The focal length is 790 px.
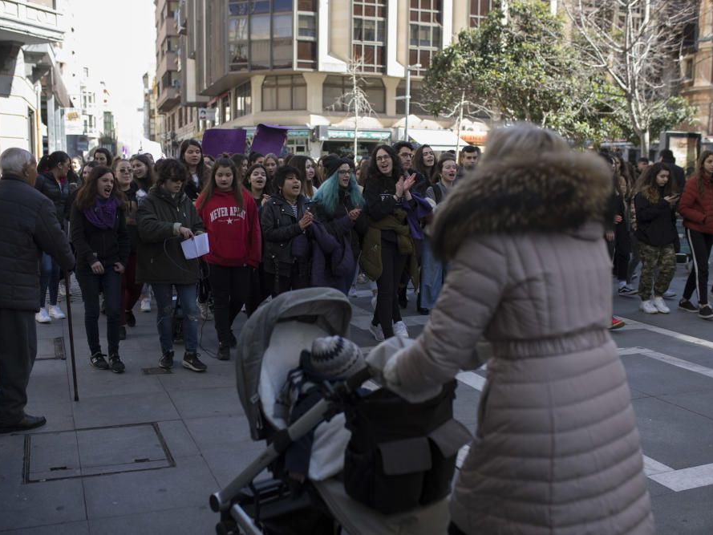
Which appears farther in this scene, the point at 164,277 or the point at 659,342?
the point at 659,342

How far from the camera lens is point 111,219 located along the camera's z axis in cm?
748

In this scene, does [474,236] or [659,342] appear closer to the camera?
[474,236]

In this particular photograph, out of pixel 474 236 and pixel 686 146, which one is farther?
pixel 686 146

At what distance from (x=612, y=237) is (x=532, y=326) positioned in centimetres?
663

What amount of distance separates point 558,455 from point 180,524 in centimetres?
245

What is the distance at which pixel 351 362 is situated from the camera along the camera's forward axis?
11.1ft

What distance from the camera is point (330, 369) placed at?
339 cm

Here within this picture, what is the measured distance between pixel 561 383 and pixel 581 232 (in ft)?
1.64

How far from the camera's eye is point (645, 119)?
83.8ft

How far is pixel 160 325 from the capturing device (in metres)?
7.25

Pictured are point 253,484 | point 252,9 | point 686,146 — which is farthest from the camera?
point 252,9

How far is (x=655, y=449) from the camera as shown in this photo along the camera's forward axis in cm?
538

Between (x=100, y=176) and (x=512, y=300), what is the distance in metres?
5.69

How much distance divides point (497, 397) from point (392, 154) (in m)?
5.81

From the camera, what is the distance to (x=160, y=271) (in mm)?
7118

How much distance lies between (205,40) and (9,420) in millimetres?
54493

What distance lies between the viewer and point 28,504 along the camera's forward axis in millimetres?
4391

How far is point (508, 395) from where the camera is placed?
8.32 ft

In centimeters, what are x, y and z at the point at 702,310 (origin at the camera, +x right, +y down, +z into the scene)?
(430, 54, 984)

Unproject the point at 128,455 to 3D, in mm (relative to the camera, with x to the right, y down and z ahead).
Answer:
(-1505, 1240, 5177)

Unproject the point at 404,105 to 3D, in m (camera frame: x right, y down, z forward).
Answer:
(3.10, -10.44, 50.73)

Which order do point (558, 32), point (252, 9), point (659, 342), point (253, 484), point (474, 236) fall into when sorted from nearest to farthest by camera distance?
point (474, 236)
point (253, 484)
point (659, 342)
point (558, 32)
point (252, 9)
